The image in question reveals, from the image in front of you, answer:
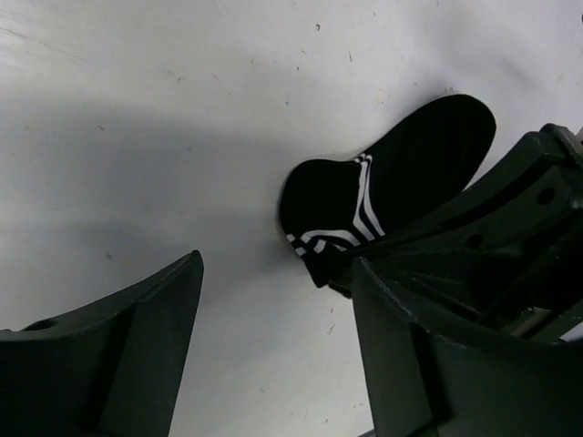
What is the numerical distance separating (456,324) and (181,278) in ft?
0.28

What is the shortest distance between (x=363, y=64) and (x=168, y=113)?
11.3cm

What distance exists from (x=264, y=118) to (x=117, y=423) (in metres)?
0.13

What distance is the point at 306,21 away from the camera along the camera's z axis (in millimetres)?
170

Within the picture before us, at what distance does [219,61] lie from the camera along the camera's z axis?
0.495 feet

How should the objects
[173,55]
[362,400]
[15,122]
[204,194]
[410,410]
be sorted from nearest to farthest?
[410,410], [15,122], [173,55], [204,194], [362,400]

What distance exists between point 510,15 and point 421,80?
114mm

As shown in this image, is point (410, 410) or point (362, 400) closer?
point (410, 410)

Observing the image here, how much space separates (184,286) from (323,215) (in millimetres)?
101

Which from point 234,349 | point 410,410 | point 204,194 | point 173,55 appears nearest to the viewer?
point 410,410

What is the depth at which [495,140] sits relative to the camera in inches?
11.93

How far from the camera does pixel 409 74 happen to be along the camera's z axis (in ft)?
0.72

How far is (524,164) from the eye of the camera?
0.15 m

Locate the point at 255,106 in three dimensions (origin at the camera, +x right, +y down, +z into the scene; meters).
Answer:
(-0.016, -0.053, 0.166)

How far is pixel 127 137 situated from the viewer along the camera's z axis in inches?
5.42

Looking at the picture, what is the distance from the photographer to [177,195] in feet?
0.51

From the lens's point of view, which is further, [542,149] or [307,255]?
[307,255]

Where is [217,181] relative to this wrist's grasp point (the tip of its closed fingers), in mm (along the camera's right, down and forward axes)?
(-28, -36, 15)

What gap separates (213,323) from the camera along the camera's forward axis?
0.18m

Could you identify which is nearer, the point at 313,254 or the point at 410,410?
the point at 410,410

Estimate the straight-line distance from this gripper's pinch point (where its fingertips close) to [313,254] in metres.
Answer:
0.06

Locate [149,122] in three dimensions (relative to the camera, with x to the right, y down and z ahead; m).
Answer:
(-0.056, -0.039, 0.141)

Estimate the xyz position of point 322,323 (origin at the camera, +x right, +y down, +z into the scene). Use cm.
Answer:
(2.1, 6.7, 23.3)

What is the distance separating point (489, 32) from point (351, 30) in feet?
0.46

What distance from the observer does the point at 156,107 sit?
141mm

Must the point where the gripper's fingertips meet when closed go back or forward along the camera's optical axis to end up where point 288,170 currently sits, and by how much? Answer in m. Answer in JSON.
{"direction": "forward", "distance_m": 0.037}

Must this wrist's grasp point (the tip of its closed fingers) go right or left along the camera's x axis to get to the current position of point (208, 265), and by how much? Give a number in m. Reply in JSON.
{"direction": "left", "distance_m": 0.034}
